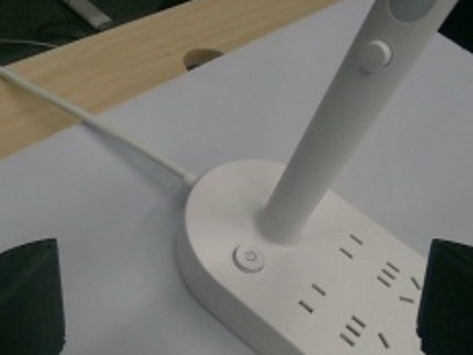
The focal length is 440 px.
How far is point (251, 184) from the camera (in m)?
0.249
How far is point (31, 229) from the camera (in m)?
0.240
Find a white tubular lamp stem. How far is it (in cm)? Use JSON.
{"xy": [408, 13], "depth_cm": 13.3}
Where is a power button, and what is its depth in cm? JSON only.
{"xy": [249, 258], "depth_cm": 22.0}
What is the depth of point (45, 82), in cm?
33.4
